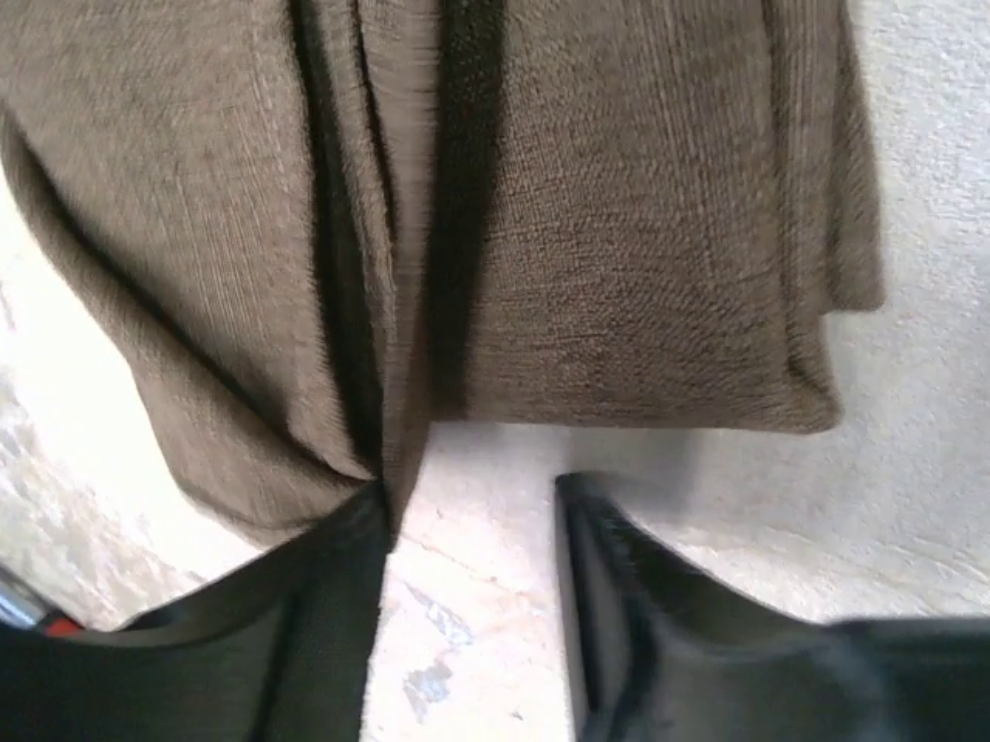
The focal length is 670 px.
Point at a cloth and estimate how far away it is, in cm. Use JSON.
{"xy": [404, 215], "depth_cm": 11.0}
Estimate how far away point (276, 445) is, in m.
0.138
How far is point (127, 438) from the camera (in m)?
0.209
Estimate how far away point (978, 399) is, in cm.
11.0
